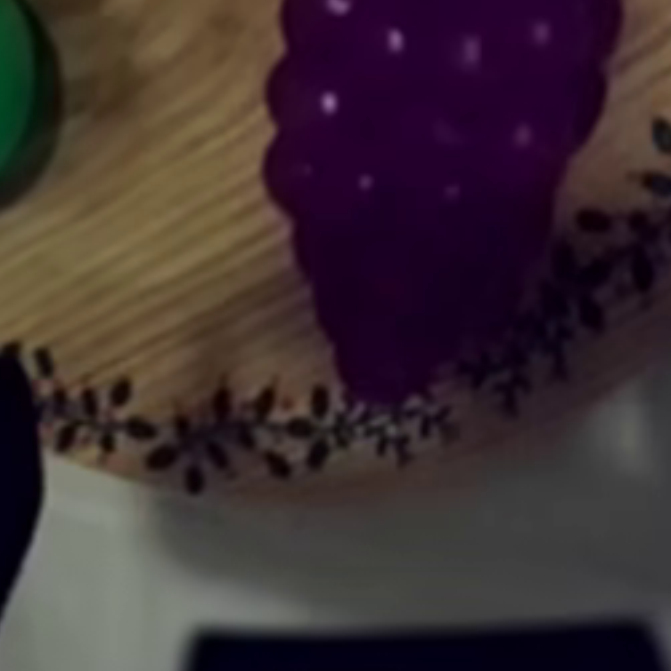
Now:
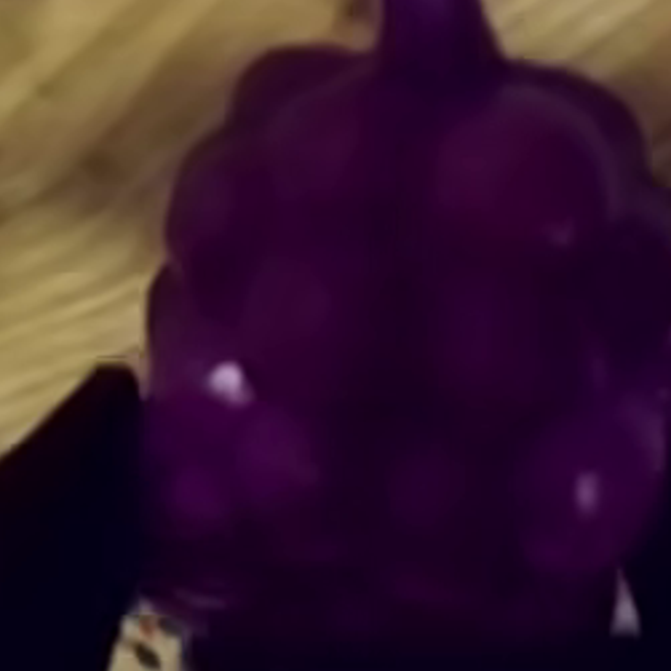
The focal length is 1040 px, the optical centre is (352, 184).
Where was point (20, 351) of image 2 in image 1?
[161, 194]
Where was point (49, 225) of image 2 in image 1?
[185, 78]
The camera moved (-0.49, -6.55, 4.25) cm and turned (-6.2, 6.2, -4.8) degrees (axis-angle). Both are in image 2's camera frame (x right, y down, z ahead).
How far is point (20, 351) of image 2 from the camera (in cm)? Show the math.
In image 1: (161, 194)
Lens distortion: too large to triangulate
Depth ≈ 20.9 cm
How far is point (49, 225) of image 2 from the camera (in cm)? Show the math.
In image 1: (185, 78)
Lens distortion: too large to triangulate
Depth ≈ 20.2 cm
